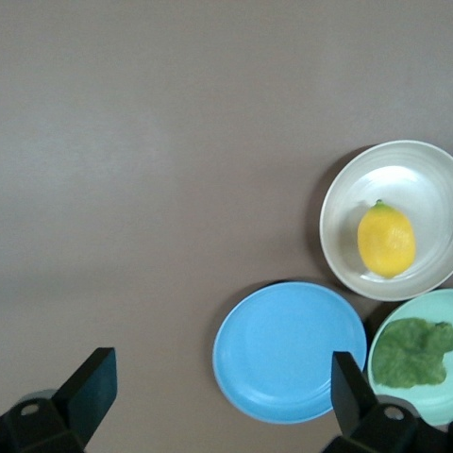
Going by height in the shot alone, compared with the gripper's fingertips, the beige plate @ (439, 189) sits higher.
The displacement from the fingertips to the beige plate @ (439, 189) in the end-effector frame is 25 cm to the right, 9 cm up and 30 cm forward.
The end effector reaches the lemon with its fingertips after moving 17 cm to the right, 3 cm up and 25 cm forward.
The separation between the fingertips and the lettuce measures 42 cm.
